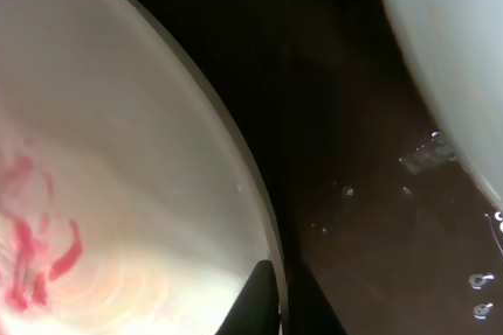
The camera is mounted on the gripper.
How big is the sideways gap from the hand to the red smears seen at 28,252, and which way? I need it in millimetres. 83 mm left.
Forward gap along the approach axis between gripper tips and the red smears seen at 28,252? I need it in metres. It's 0.025 m.
